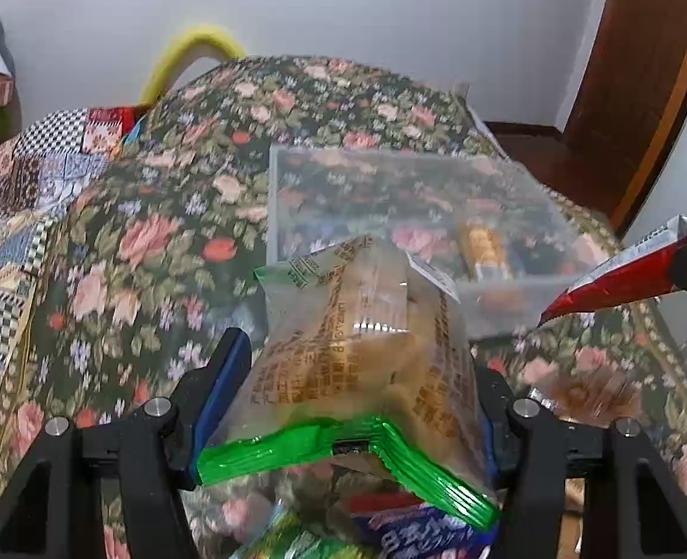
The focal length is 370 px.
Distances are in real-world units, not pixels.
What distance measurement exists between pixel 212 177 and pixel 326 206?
16.7 centimetres

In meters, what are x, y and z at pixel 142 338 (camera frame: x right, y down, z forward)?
(-0.147, 0.047, 0.242)

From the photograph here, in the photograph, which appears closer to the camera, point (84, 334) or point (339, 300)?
point (339, 300)

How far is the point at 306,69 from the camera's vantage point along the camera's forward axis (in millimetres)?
647

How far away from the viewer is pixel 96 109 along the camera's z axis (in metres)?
0.72

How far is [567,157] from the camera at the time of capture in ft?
6.36

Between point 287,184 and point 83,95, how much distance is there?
1477mm

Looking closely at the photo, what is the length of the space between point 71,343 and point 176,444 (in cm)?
26.7

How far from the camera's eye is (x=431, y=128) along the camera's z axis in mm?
612

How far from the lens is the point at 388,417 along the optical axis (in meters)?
0.08

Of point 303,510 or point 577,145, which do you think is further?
point 577,145

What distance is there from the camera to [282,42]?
4.151 ft

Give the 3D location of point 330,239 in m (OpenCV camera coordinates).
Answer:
(-0.012, -0.036, 0.333)

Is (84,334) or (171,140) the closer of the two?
(84,334)

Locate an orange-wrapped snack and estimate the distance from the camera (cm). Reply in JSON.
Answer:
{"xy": [485, 243], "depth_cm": 31.8}

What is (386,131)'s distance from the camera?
58.8 cm

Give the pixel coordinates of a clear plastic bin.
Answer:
(404, 213)

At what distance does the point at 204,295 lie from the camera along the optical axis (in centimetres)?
26.9

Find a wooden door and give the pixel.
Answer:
[656, 3]

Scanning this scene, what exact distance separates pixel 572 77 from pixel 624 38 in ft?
1.62
